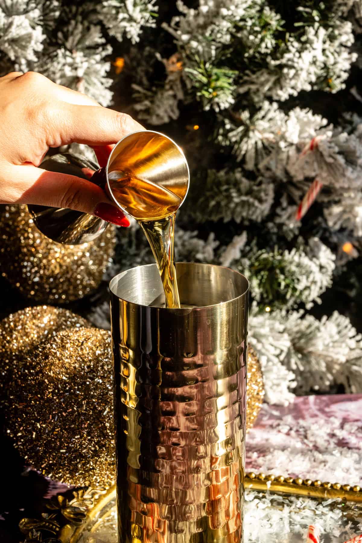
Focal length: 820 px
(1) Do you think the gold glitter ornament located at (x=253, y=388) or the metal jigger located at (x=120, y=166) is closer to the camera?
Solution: The metal jigger
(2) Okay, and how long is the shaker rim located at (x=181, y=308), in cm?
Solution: Around 8.3 cm
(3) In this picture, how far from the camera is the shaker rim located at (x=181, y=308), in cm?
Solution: Around 46.7 cm
